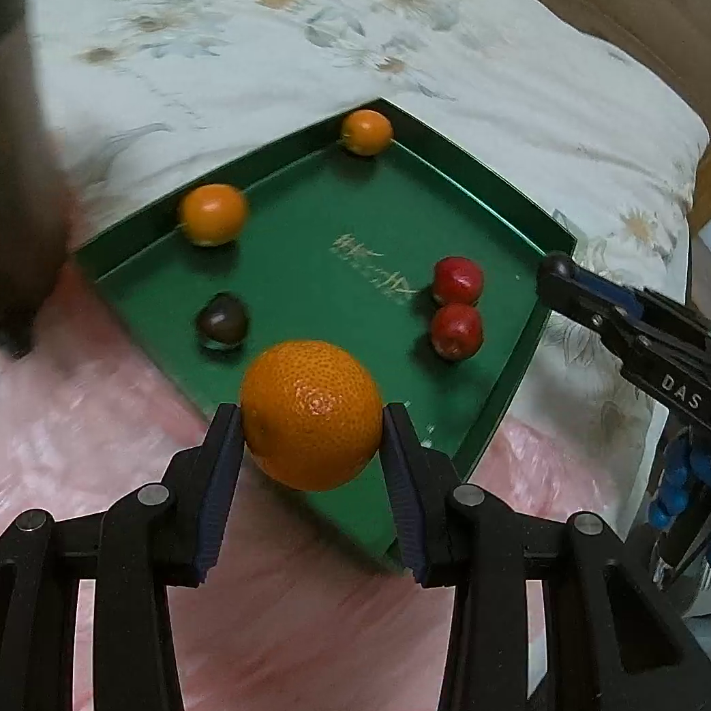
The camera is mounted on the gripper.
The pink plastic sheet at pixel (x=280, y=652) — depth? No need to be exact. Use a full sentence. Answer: In this image, the depth of the pink plastic sheet at pixel (x=280, y=652) is roughly 0.13 m.
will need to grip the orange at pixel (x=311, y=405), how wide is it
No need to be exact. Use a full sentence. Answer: The orange at pixel (x=311, y=405) has a width of 0.04 m.
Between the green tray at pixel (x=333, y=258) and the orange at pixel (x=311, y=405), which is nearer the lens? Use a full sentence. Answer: For the orange at pixel (x=311, y=405) versus the green tray at pixel (x=333, y=258), closer to the camera is the orange.
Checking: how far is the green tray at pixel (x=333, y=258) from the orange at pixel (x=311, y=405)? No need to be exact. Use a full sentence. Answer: Going straight from the green tray at pixel (x=333, y=258) to the orange at pixel (x=311, y=405) covers 0.17 m.
